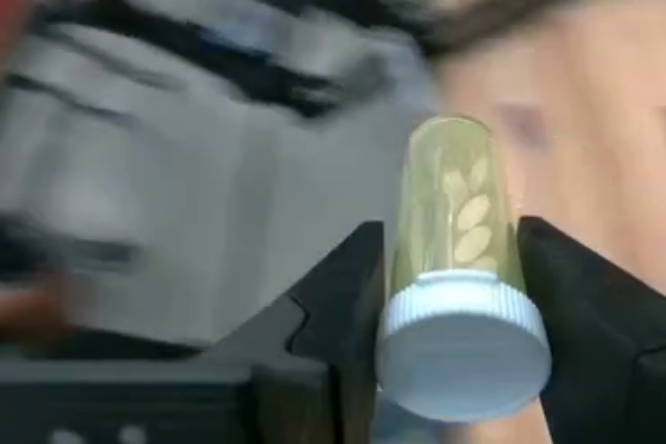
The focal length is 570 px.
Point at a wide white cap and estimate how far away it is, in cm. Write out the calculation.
Location: (464, 362)
Opposite edges: (377, 346), (547, 346)
Size in the image = 547 − 377 = 170 px
Real size ≈ 2.4 cm
Depth = focal length × real size ÷ size in the image = 570 × 2.4 ÷ 170 = 8.0 cm
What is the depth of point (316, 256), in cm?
222.1
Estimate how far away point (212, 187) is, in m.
2.96
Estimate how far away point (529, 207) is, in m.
0.68
